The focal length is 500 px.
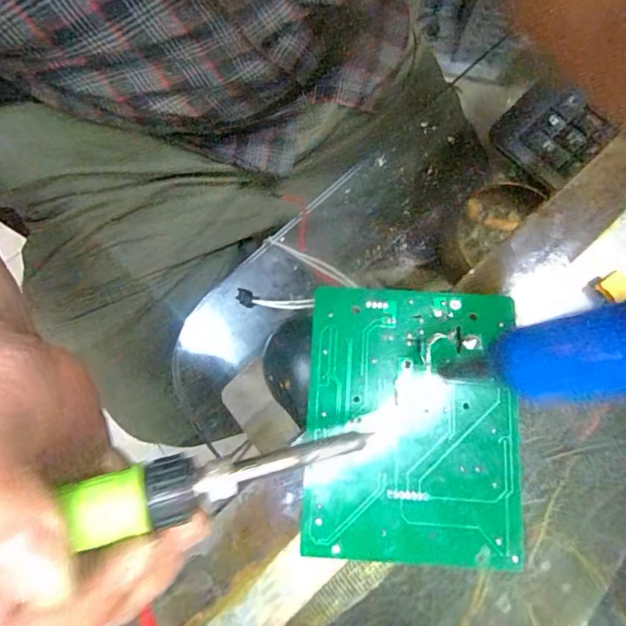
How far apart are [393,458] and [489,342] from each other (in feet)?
0.217

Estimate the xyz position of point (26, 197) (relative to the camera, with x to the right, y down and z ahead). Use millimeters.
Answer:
(-252, -104, 431)

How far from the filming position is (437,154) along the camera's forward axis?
1.247ft

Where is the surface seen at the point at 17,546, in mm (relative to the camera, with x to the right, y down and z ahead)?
(-81, 63, 149)

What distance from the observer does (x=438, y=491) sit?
0.737ft

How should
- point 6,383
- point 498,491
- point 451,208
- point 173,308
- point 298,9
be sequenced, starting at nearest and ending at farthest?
point 6,383, point 498,491, point 298,9, point 451,208, point 173,308

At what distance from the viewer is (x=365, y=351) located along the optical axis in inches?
9.04

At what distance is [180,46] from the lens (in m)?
0.307

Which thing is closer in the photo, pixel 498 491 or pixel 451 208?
pixel 498 491

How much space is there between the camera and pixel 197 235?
502mm

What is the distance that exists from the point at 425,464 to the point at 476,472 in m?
0.022

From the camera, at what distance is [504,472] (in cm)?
22.3

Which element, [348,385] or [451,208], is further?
[451,208]

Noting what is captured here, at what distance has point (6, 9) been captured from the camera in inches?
9.67

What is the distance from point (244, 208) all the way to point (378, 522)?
14.46 inches

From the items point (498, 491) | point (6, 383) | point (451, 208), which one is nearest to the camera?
point (6, 383)

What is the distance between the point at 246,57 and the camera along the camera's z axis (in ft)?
1.104

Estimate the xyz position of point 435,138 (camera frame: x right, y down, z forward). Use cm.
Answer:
(9.9, -14.1, 38.2)

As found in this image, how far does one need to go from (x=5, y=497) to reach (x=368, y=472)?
0.135 metres

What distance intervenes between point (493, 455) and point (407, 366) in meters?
0.051

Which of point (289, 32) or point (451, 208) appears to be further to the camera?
point (451, 208)

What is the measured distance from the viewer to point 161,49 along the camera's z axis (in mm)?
304

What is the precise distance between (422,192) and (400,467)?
0.747 ft
